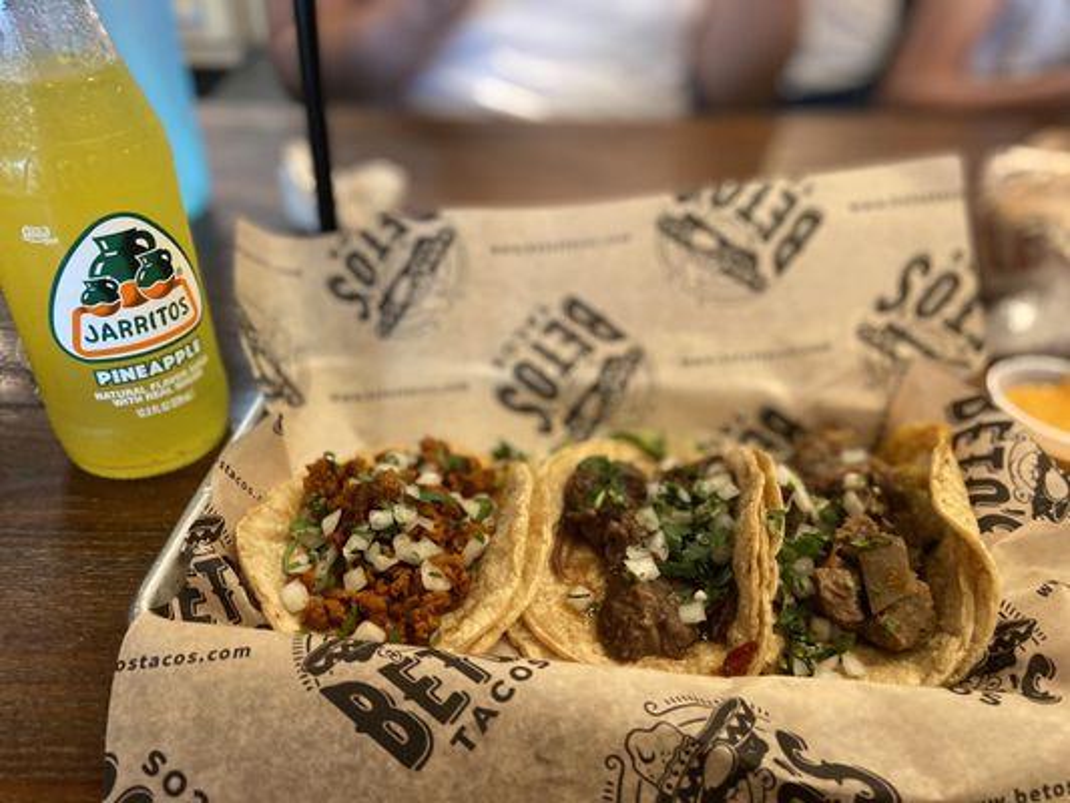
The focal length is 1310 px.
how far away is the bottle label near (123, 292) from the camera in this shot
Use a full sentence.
The depth of the bottle label near (123, 292) is 42.9 centimetres.

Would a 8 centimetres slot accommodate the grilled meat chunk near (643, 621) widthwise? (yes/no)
yes

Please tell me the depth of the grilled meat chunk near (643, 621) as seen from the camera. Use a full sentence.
The picture puts the grilled meat chunk near (643, 621) at a depth of 44.0 centimetres.

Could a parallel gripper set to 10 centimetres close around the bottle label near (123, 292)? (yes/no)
yes

